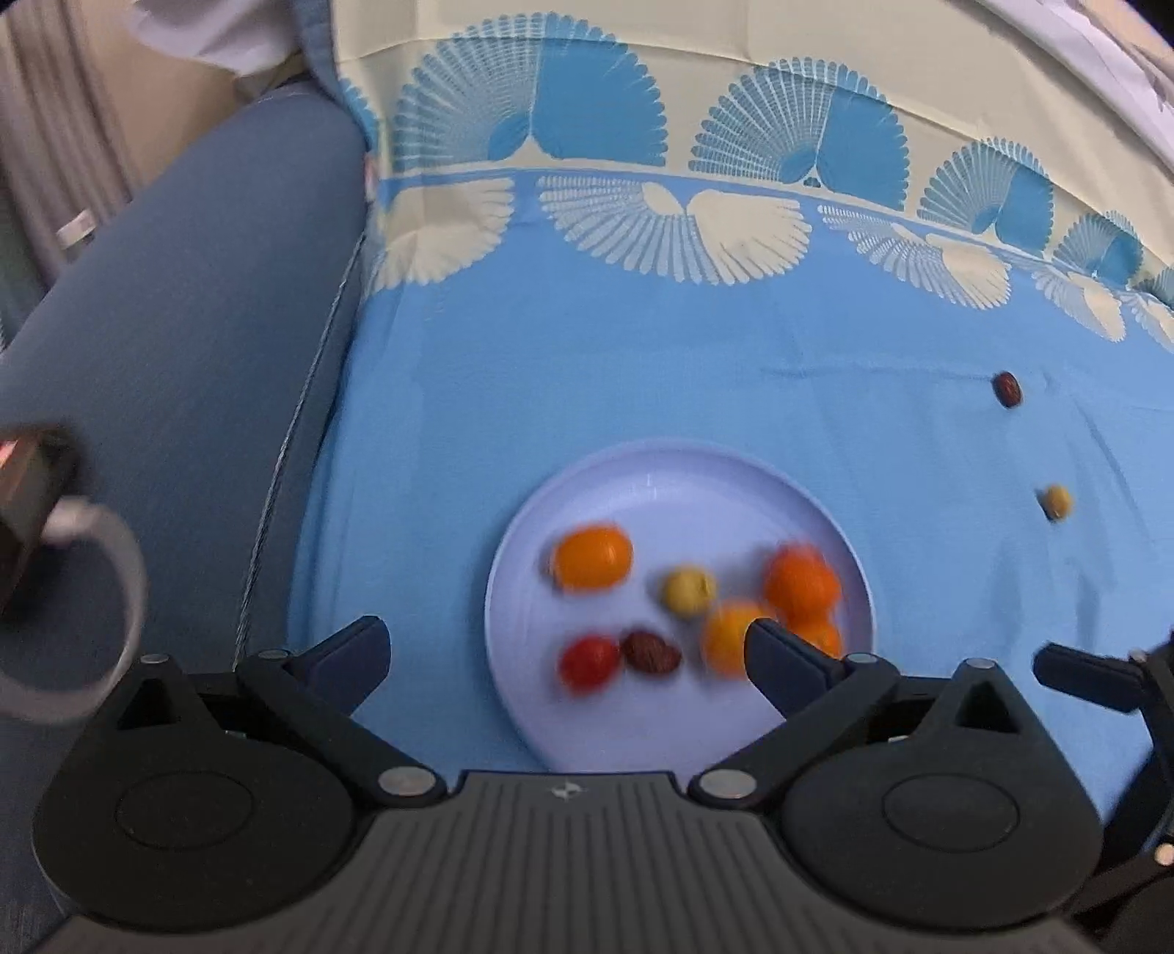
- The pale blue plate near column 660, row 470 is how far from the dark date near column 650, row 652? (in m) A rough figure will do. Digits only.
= 0.11
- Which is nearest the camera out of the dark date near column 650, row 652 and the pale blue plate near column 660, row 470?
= dark date
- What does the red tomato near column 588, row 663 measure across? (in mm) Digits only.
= 30
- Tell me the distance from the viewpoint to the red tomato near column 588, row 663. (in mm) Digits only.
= 234
